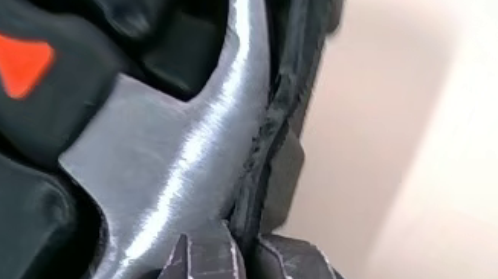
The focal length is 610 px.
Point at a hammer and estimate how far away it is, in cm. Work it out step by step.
Pixel: (156, 159)
Edge pixels: (93, 119), (231, 207)
Size in the image = sqrt((231 - 93)^2 + (207 - 119)^2) = 164 px
Real size: about 2.8 cm
Distance from the camera = focal length * real size / size in the image = 610 * 2.8 / 164 = 10.4 cm
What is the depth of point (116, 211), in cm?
10.0
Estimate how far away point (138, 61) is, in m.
0.109
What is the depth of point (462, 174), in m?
0.146
